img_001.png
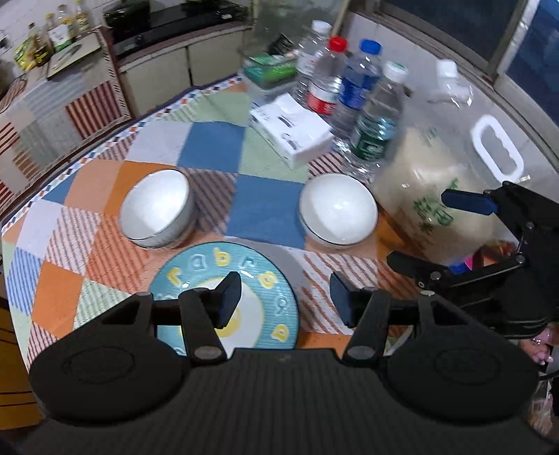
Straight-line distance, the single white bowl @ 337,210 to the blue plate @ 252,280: 172 mm.
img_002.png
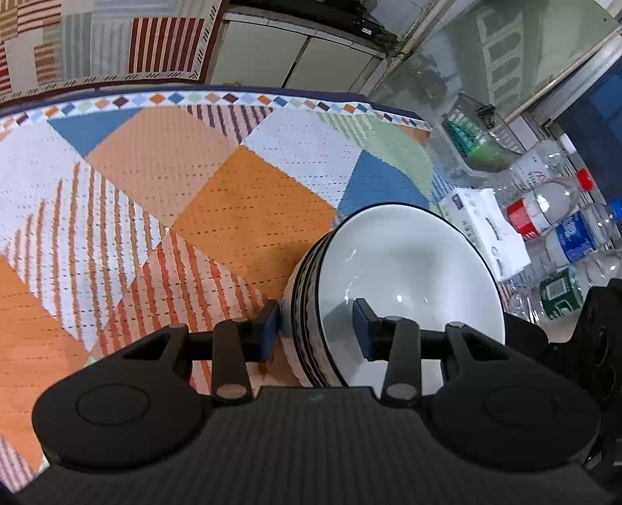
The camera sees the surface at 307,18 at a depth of 862 mm.
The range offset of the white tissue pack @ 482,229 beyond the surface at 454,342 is 242 mm.
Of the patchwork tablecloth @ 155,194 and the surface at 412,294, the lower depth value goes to the surface at 412,294.
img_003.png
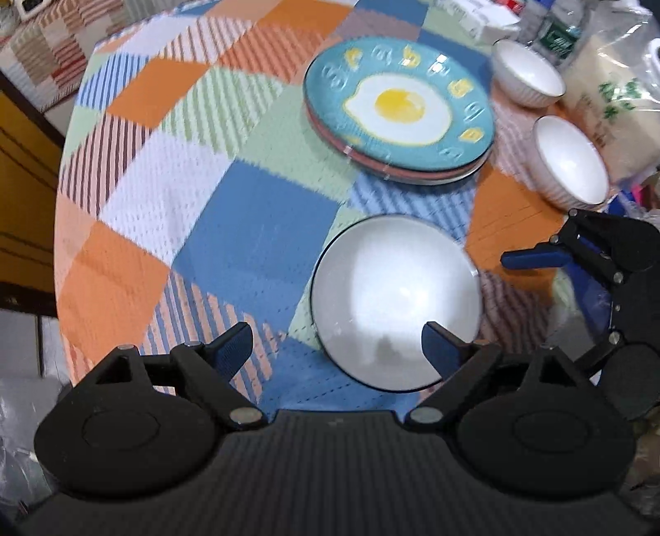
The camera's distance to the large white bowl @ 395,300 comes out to 239 mm.
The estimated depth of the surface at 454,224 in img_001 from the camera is 294 mm.
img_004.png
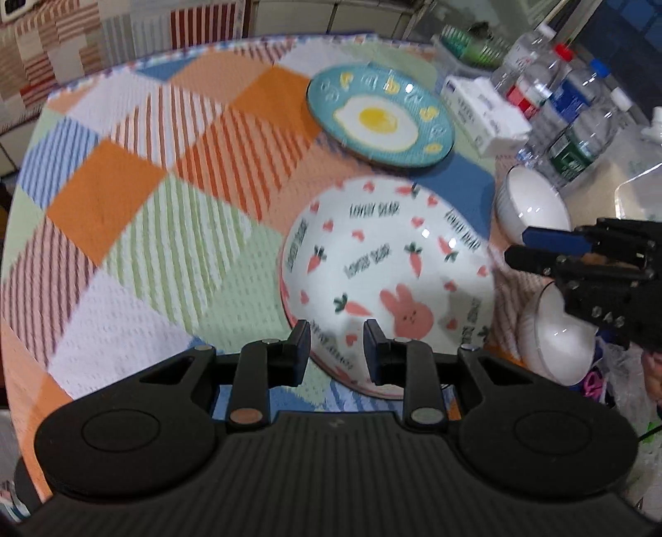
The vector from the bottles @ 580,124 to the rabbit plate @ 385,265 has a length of 344 mm.
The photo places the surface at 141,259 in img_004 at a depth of 244 mm.
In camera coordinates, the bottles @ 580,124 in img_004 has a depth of 293 mm.
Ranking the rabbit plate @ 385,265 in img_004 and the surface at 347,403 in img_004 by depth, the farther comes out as the rabbit plate @ 385,265 in img_004.
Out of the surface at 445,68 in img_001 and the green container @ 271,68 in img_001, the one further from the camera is the green container @ 271,68 in img_001.
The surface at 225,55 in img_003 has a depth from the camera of 335 mm.
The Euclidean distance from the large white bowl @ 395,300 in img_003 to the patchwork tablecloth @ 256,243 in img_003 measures 125 mm.
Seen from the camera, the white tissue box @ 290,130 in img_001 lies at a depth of 434 mm.
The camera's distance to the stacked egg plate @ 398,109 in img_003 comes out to 286 mm.
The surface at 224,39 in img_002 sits 794 mm from the camera.
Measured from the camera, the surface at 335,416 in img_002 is 52 mm away.
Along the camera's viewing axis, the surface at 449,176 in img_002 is 414 mm out.
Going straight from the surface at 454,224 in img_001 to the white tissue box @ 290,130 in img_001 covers 301 mm.
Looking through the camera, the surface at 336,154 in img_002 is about 340 mm away.
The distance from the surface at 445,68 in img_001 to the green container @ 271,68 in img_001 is 331 mm.
